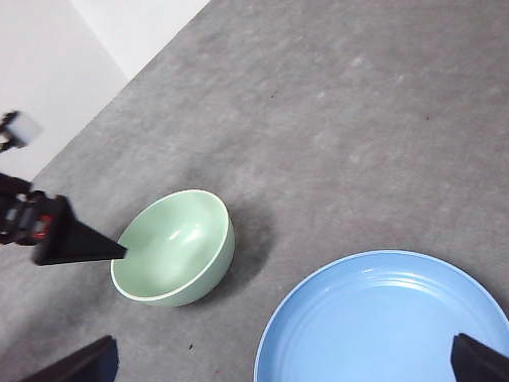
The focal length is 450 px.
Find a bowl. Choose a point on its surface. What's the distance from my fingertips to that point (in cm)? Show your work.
Where the fingertips would meet: pixel (287, 349), depth ≈ 12.3 cm
Bowl: pixel (178, 242), depth ≈ 53.3 cm
Forward = object depth − fingertip depth = 53.3 − 12.3 = 41.0 cm
Right of the fingertips ≈ -12.4 cm
Down from the fingertips ≈ -2.7 cm
Total distance = √(forward² + right² + down²) = √(41.0² + (-12.4)² + (-2.7)²) = 42.9 cm
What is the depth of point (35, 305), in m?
0.558
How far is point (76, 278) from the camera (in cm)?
56.1
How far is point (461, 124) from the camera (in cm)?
48.3
